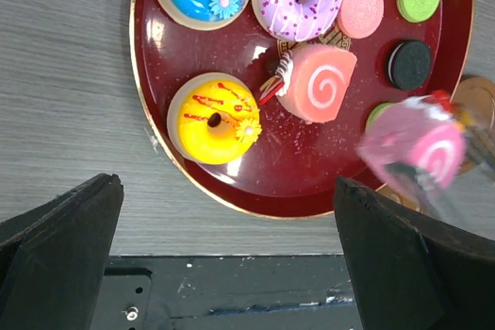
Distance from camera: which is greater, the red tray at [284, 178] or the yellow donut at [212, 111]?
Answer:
The red tray.
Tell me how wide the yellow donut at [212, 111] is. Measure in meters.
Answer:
0.066 meters.
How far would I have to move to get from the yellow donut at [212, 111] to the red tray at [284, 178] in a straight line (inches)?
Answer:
4.3 inches.
